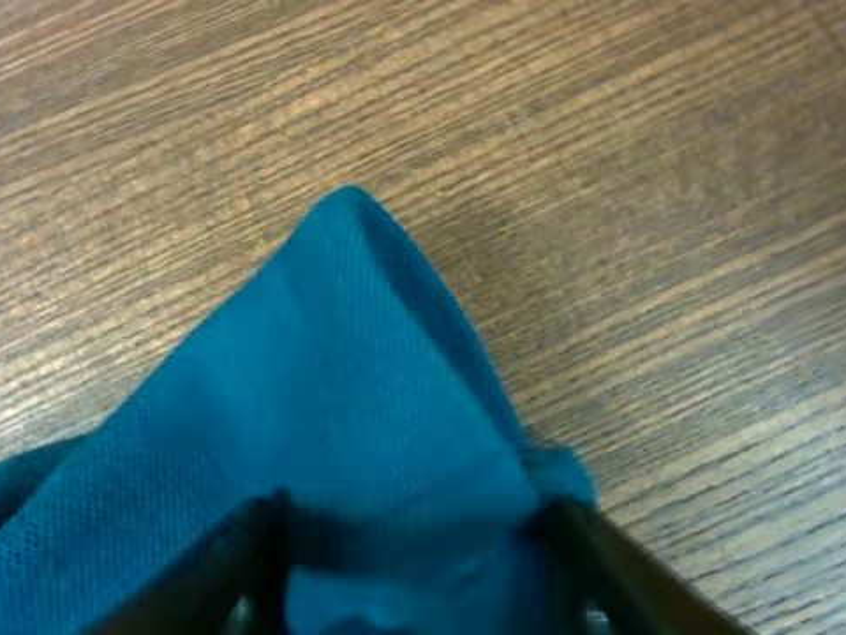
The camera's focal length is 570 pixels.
To grab the blue garment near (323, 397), do I steer left or right? Reply in plain English.
Answer: The blue garment is positioned to the gripper's left.
Tell me how much farther the gripper must advance to line up with the blue garment. Reply in plain English.
Answer: Counting only the direction the gripper points, the blue garment is ahead of the jaw tips by 12 millimetres.
